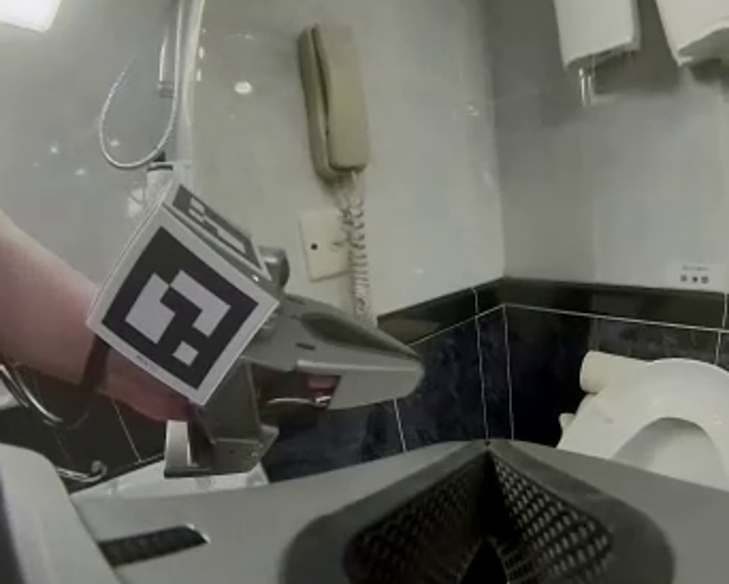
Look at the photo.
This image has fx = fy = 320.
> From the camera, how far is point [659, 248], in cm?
37.5 centimetres
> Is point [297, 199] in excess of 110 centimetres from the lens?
no
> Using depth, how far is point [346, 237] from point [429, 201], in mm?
186 millimetres
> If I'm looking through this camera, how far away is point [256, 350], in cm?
17.1 centimetres
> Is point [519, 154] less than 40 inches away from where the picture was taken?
yes
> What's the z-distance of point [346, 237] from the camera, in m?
0.465 metres
